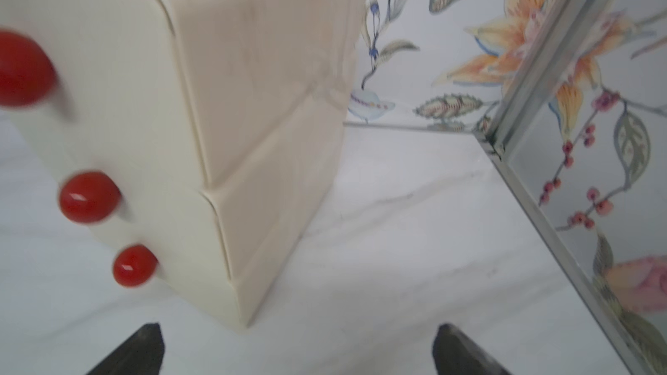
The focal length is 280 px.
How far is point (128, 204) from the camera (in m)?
0.181
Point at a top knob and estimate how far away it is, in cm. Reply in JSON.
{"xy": [6, 67], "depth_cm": 11.2}
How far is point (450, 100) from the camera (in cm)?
46.4
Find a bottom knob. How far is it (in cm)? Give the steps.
Pixel: (135, 266)
Endpoints: (119, 252), (147, 280)
Size in the image = √((147 − 119)² + (280 − 252)²) = 40 px
Real size ≈ 2.8 cm
Distance = focal length × real size ÷ size in the image = 280 × 2.8 ÷ 40 = 19.6 cm
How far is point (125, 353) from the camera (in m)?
0.079
